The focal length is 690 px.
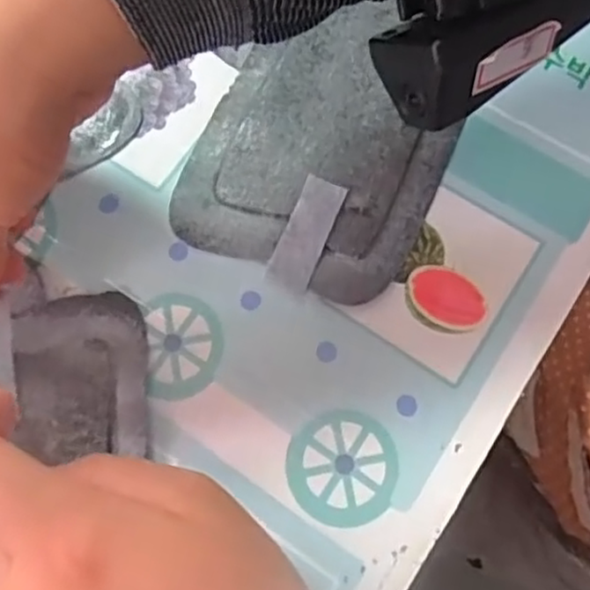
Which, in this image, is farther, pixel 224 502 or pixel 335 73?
pixel 335 73

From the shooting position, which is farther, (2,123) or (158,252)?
(158,252)

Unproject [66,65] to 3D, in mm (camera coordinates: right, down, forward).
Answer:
(-57, -58, 171)

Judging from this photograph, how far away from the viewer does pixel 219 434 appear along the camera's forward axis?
0.265 metres

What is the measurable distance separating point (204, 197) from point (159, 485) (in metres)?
0.123

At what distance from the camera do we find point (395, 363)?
271mm

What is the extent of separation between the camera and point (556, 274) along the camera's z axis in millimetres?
274

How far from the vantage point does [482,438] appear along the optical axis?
26.2 centimetres

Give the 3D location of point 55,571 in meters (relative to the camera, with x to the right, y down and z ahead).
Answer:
(-0.058, 0.067, 0.176)

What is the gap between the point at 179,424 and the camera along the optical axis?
0.876 feet

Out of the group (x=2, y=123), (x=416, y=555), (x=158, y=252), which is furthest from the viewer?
(x=158, y=252)

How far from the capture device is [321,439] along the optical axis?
0.264m

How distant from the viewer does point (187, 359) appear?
0.271 m

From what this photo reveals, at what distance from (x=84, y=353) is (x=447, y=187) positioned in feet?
0.523

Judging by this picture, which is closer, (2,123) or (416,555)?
(2,123)

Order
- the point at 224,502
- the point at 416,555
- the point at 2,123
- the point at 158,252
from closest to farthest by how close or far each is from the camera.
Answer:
the point at 2,123
the point at 224,502
the point at 416,555
the point at 158,252

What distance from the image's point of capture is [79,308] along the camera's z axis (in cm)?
27.4

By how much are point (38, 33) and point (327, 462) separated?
175 mm

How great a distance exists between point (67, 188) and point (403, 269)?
0.469 feet

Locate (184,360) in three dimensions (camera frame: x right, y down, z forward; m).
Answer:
(-0.042, 0.025, 0.271)

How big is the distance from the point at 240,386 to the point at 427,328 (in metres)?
0.076

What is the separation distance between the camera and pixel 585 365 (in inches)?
13.76

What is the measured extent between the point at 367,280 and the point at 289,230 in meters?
0.038
